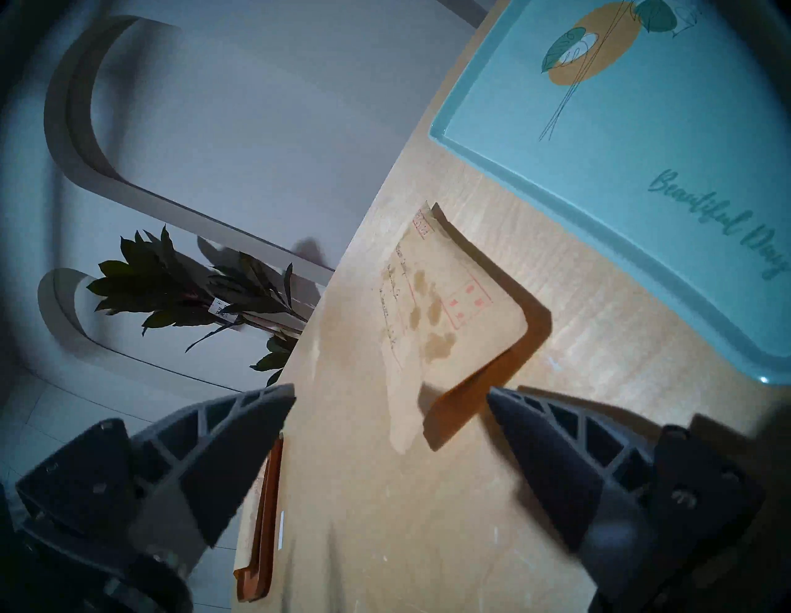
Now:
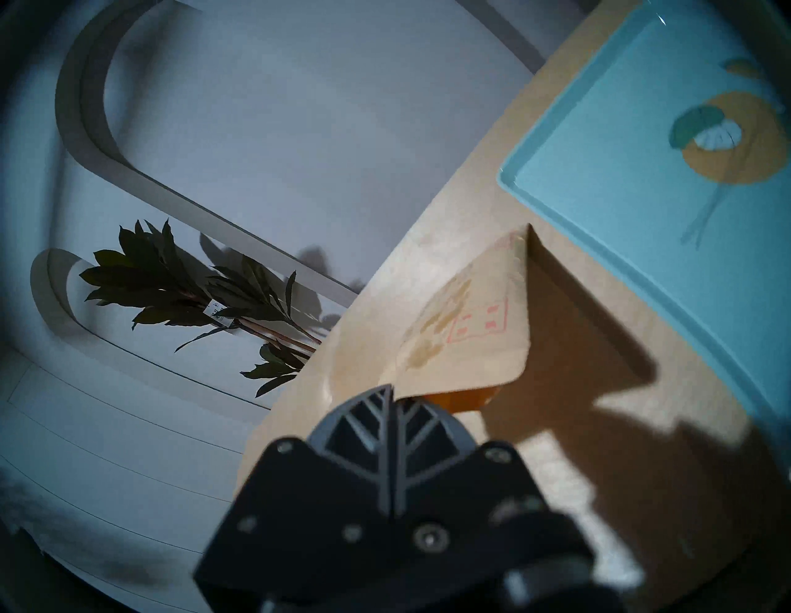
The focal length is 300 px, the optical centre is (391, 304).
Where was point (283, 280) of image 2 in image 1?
[281, 273]
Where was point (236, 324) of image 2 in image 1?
[241, 320]
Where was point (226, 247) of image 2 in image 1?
[222, 246]
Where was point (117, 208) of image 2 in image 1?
[116, 221]
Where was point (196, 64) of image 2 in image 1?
[175, 76]
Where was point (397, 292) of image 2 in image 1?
[365, 249]
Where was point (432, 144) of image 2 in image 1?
[408, 125]
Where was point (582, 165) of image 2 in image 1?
[485, 107]
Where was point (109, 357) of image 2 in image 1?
[123, 368]
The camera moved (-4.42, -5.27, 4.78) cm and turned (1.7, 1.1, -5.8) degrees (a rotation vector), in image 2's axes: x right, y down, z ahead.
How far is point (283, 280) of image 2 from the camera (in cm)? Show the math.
Match in image 1: (281, 273)
Lens distortion: small
Corrected for the turn = (281, 273) rotated by (-1.7, -1.1, 5.8) degrees = (278, 270)
Disparity in y = 270 - 280 = -10 px
Pixels from centre = 270 - 304 = -34 px
Depth = (focal length * move down - pixels from centre * move ahead) / disparity = (300 * (-5.27) - (-34) * 4.78) / (-10) = (-1581 - (-162.52)) / (-10) = -1418.48 / (-10) = 141.8 cm
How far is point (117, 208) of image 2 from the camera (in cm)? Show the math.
Match in image 1: (116, 221)
Lens distortion: too large to triangulate
Depth: about 114.2 cm
